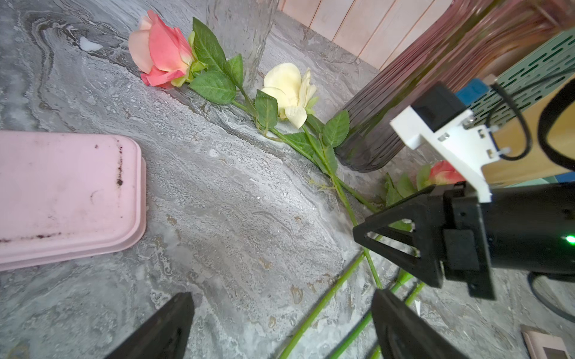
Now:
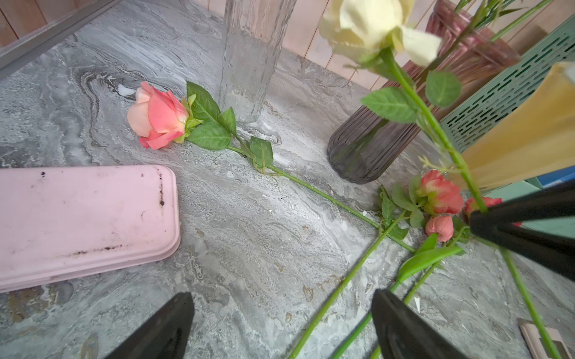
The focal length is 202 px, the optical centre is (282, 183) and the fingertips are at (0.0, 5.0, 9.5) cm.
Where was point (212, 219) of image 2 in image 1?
[188, 204]
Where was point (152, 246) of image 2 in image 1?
[103, 236]
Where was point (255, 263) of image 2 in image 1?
[236, 258]
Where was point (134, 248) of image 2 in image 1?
[78, 237]
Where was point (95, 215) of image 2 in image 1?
[27, 194]
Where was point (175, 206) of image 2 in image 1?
[138, 187]
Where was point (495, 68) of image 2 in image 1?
[549, 30]
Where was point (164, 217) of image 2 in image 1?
[121, 199]
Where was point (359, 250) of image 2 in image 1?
[357, 247]
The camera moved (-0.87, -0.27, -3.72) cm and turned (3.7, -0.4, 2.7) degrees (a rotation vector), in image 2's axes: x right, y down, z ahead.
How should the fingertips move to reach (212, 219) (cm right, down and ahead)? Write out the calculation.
In image 1: (188, 204)
Lens distortion: small
Corrected for the turn = (188, 204) rotated by (-3.7, 0.4, -2.7) degrees = (190, 222)
Parallax in x = 190 − 212 = -22 px
Pixels from centre = 190 − 282 = -92 px
Depth = (focal length × move right − pixels from centre × move ahead) / parallax = (202 × (-0.87) − (-92) × (-3.72)) / (-22) = (-175.74 − 342.24) / (-22) = -517.98 / (-22) = 23.5 cm
Right of the camera ≈ -8.1 cm
Down from the camera ≈ 3.9 cm
Offset = (right, down, depth) − fingertips = (-8.1, 3.9, 23.5) − (0.0, 5.0, 9.5) = (-8.1, -1.1, 14.0) cm
If I closed now, would that point be between the fingertips? no
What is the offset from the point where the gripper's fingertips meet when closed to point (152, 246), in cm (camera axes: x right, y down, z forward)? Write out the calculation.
In image 1: (103, 236)
Lens distortion: small
Corrected for the turn = (103, 236) rotated by (-3.7, 0.4, -2.7) degrees = (105, 258)
Parallax in x = 105 − 152 = -47 px
Pixels from centre = 105 − 282 = -177 px
Depth = (focal length × move right − pixels from centre × move ahead) / parallax = (202 × (-0.87) − (-177) × (-3.72)) / (-47) = (-175.74 − 658.44) / (-47) = -834.18 / (-47) = 17.7 cm
Right of the camera ≈ -11.4 cm
Down from the camera ≈ 5.2 cm
Offset = (right, down, depth) − fingertips = (-11.4, 5.2, 17.7) − (0.0, 5.0, 9.5) = (-11.4, 0.2, 8.2) cm
If I closed now, would that point be between the fingertips? no
